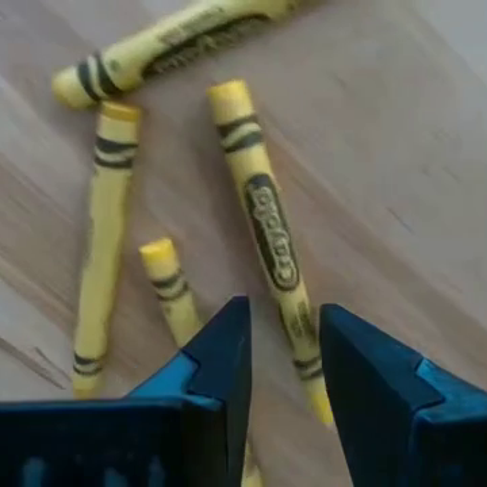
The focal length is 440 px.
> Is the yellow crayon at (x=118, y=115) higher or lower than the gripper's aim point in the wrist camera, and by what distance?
Up: 0.048 m.
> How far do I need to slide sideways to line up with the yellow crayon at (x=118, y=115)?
Left: 0.040 m.
